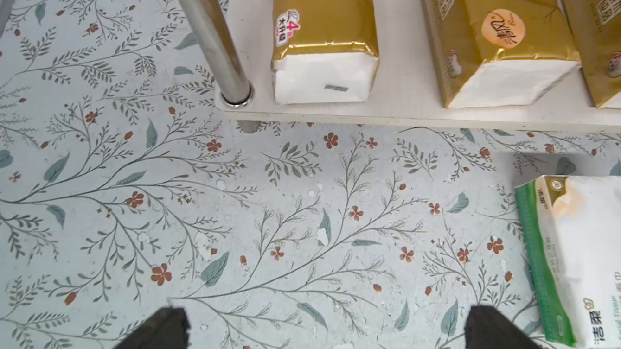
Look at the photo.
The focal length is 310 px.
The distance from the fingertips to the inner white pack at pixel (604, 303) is 28 centimeters.
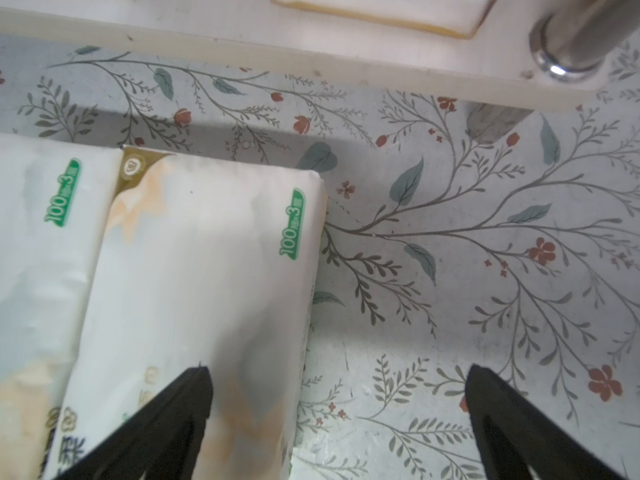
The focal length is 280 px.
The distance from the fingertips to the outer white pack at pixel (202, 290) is 6 centimeters.
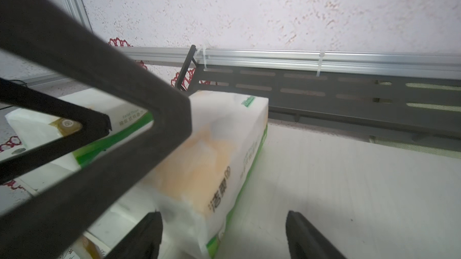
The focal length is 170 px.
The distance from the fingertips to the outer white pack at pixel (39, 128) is 19 centimeters.
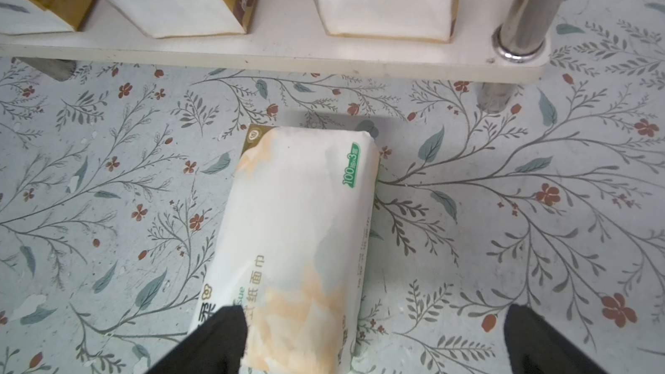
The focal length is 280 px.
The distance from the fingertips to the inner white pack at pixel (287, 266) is 8 centimeters.
